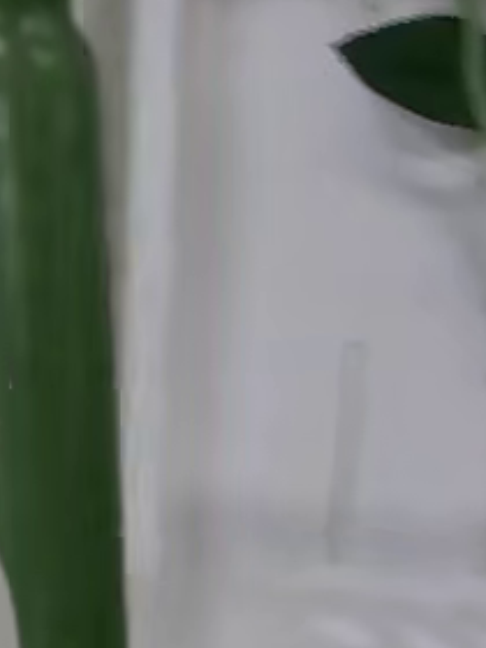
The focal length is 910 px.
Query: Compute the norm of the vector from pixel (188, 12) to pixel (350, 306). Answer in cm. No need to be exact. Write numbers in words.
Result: Eleven centimetres
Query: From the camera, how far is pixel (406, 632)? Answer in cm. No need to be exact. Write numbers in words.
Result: Thirty-one centimetres
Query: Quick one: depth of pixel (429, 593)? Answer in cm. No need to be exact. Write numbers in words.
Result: Thirty-one centimetres
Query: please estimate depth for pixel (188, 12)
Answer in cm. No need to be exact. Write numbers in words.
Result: Twenty-nine centimetres
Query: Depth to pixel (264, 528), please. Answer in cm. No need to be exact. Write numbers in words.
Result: Thirty-one centimetres
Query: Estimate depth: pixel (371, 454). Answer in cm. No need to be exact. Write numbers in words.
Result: Thirty centimetres
